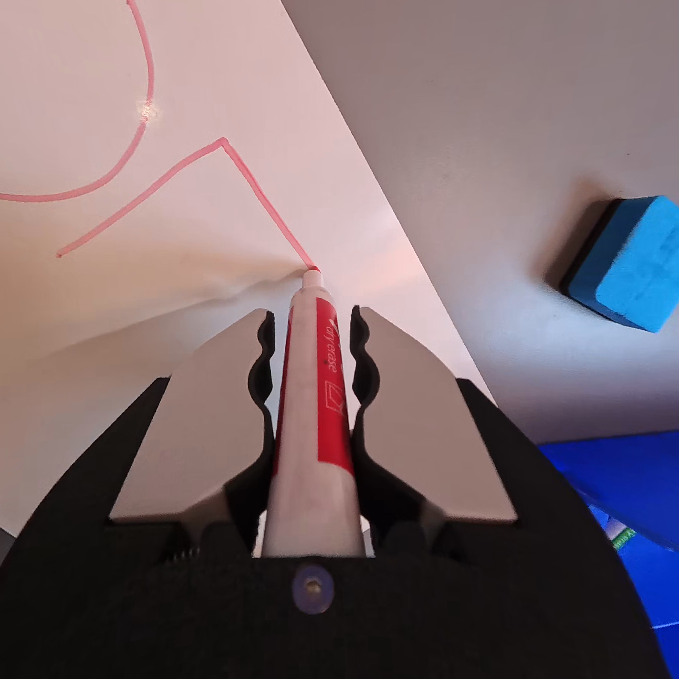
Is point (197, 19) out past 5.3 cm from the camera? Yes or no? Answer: Yes.
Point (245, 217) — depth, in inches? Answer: 5.6
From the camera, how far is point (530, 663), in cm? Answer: 4.5
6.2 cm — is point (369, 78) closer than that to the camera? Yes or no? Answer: No.
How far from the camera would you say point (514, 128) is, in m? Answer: 0.160
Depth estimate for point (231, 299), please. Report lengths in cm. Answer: 15.2
